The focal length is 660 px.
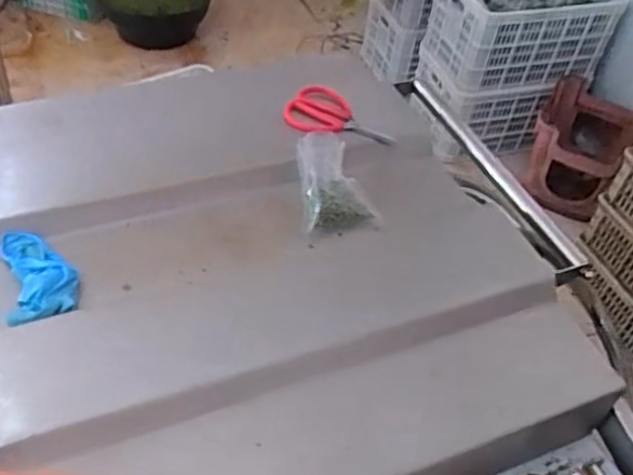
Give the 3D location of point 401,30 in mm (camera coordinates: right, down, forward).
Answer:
(349, -855, 2762)

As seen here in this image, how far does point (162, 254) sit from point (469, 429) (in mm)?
396

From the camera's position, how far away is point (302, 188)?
0.855 meters

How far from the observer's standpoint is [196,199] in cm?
85.0

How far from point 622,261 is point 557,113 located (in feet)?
2.934

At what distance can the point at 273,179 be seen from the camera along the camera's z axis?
878 mm

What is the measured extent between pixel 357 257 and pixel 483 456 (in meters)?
0.259

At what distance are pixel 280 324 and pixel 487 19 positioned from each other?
179.9 centimetres

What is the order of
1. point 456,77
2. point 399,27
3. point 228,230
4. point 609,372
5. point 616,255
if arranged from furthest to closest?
point 399,27
point 456,77
point 616,255
point 228,230
point 609,372

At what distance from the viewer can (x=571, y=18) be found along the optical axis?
2.270 meters

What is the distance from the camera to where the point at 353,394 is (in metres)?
0.664

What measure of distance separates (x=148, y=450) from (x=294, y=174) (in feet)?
1.373

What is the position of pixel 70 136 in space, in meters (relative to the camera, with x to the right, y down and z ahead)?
(-0.342, -0.140, 0.909)

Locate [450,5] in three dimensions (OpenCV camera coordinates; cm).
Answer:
(47.3, -81.7, 236.6)

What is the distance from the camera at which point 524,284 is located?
30.77 inches

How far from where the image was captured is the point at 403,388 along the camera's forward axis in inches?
26.59

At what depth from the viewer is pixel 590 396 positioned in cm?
70.7

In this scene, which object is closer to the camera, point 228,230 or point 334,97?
point 228,230

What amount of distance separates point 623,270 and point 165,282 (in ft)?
5.148

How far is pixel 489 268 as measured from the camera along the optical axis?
77.8cm

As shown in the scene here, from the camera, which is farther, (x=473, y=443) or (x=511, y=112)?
(x=511, y=112)

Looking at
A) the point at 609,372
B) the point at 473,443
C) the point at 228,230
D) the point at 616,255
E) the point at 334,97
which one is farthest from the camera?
the point at 616,255

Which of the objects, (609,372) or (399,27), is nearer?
(609,372)
